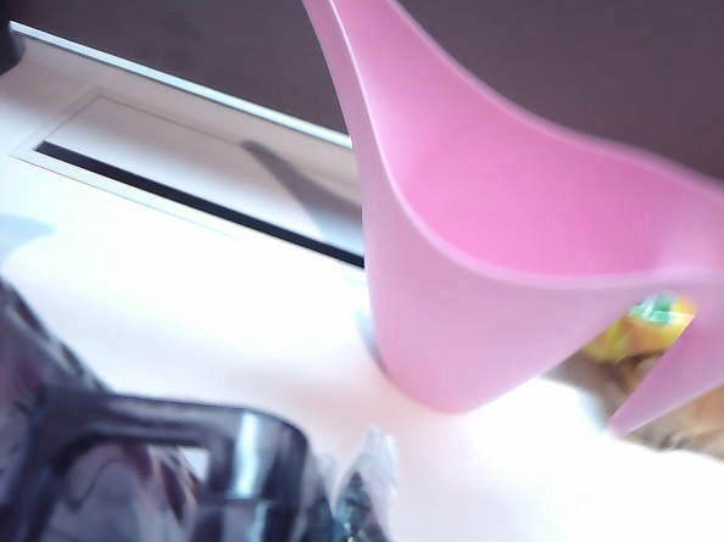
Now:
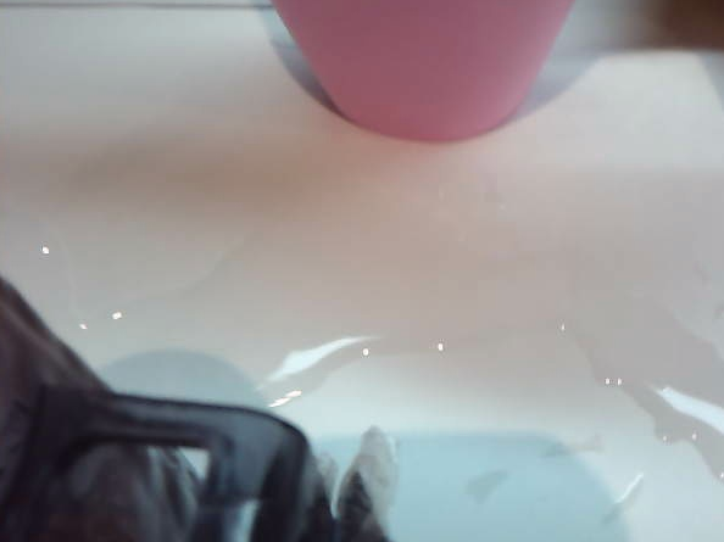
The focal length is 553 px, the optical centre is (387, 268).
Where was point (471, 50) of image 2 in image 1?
[471, 399]
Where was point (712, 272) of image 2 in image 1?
[553, 530]
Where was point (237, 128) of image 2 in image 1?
[330, 370]
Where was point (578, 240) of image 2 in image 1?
[498, 497]
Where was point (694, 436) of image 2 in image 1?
out of view
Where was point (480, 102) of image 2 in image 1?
[467, 409]
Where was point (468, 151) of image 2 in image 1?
[454, 424]
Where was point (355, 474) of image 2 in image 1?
moved
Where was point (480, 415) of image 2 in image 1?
out of view
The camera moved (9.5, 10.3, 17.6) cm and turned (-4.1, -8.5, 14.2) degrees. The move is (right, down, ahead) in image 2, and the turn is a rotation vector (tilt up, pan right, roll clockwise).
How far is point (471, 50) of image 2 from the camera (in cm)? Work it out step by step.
Match in image 1: (471, 399)
Lens distortion: small
Corrected for the turn = (471, 399) rotated by (4.1, 8.5, -14.2) degrees = (581, 327)
Disparity in y = 327 - 50 = 277 px
Pixels from centre = 327 - 268 = 59 px
Depth = (focal length · move down - pixels from centre · move ahead) / disparity = (553 · 10.3 - 59 · 17.6) / 277 = (5695.9 - 1038.4) / 277 = 4657.5 / 277 = 16.8 cm
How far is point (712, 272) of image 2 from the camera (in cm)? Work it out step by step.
Match in image 1: (553, 530)
Lens distortion: small
Corrected for the turn = (553, 530) rotated by (4.1, 8.5, -14.2) degrees = (698, 439)
Disparity in y = 439 - 272 = 167 px
Pixels from centre = 439 - 268 = 171 px
Depth = (focal length · move down - pixels from centre · move ahead) / disparity = (553 · 10.3 - 171 · 17.6) / 167 = (5695.9 - 3009.6) / 167 = 2686.3 / 167 = 16.1 cm
